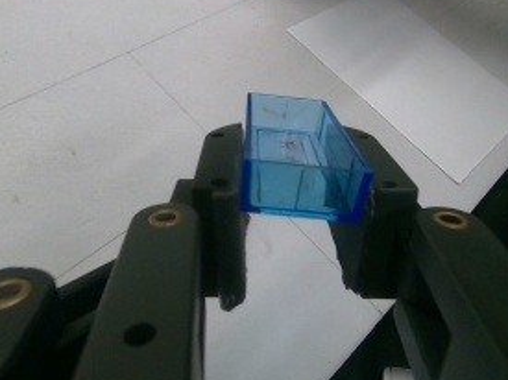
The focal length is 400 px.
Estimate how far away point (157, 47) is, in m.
0.239
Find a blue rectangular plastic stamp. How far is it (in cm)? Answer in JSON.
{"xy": [331, 179], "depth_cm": 9.2}
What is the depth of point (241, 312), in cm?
17.4
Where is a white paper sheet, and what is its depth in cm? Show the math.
Pixel: (431, 91)
Edges: (338, 5), (494, 144)
Apparent size = sqrt((494 - 338)**2 + (144 - 5)**2) = 209 px
True size ~ 14.5 cm
Depth = focal length * true size / apparent size = 400 * 14.5 / 209 = 27.8 cm
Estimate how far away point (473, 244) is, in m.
0.073
